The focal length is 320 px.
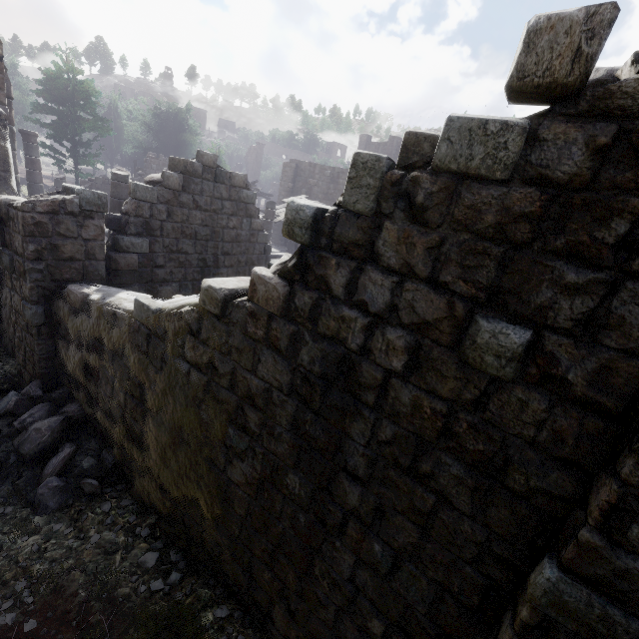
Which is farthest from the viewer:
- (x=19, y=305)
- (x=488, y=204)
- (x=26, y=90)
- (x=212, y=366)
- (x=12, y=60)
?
(x=26, y=90)

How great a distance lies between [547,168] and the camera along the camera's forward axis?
6.40ft

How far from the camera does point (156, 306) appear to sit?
477 centimetres

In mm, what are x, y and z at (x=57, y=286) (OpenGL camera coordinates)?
(-5274, 673, -6430)

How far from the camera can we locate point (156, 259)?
8.38 meters

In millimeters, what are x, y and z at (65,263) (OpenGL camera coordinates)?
(-5092, 1130, -6402)

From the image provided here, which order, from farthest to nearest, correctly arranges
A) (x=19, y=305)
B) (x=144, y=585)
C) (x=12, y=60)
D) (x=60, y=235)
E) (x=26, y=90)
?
1. (x=26, y=90)
2. (x=12, y=60)
3. (x=19, y=305)
4. (x=60, y=235)
5. (x=144, y=585)

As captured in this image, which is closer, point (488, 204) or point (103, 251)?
point (488, 204)

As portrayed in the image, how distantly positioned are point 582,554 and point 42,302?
8.49 metres

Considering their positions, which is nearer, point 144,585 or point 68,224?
point 144,585

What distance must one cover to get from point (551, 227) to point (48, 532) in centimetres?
750

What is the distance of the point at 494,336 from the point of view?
87.4 inches

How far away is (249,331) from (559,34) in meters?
3.37

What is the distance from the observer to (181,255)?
352 inches

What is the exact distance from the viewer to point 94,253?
6.77 meters

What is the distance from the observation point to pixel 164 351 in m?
4.70

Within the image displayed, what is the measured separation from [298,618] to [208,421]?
2.71 m

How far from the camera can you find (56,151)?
28188mm

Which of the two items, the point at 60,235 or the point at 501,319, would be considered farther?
the point at 60,235

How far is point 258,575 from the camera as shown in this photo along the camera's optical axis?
4332 millimetres

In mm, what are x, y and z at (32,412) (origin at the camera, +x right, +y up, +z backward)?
(-5517, -1794, -6141)

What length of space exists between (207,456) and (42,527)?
3.11 m

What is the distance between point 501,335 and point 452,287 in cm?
47
